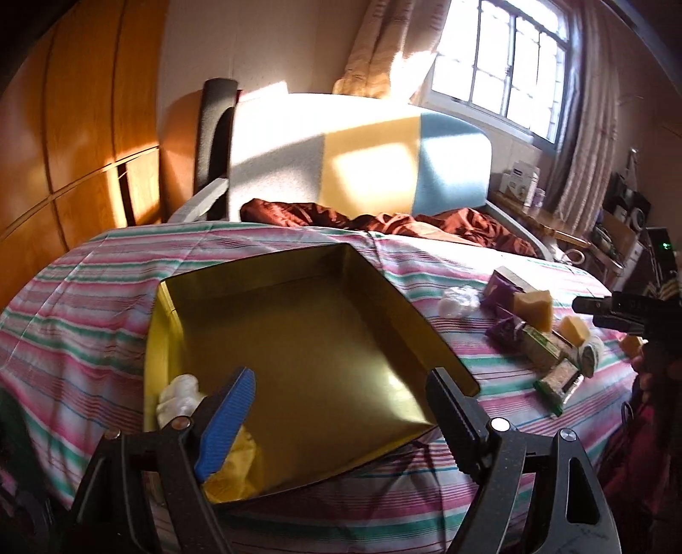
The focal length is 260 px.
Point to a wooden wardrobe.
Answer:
(64,149)

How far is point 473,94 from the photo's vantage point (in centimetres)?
102.1

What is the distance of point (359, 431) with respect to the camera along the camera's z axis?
0.716 feet

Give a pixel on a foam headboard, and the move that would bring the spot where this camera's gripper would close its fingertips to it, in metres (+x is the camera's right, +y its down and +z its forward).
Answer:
(358,158), offset (0.074, -0.576, 0.778)

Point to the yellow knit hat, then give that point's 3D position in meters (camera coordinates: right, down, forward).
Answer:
(235, 469), at (-0.075, 0.122, 0.147)

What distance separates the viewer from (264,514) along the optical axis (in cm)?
14.7

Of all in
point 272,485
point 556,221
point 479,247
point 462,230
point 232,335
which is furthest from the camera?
point 556,221

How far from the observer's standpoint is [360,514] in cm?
15.4

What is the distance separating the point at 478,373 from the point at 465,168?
1020 millimetres

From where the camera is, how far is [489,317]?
364mm

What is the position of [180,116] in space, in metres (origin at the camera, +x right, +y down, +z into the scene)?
(-0.781, -0.894, 0.871)

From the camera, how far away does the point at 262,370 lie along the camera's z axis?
0.258 meters

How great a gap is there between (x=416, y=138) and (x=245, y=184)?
714 mm

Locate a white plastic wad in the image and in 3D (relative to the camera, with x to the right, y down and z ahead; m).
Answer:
[179,396], at (-0.139, 0.085, 0.185)

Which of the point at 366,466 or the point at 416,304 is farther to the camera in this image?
the point at 416,304

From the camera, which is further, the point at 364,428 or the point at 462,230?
the point at 462,230

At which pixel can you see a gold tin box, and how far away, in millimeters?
(299,341), 296 millimeters

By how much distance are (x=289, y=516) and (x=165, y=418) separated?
12.6cm

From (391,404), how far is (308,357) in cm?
10.2

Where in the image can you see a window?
[503,60]

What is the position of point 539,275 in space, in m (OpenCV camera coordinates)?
(0.508, -0.059, 0.522)

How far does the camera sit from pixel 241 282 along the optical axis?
13.57 inches

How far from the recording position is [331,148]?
88.4cm
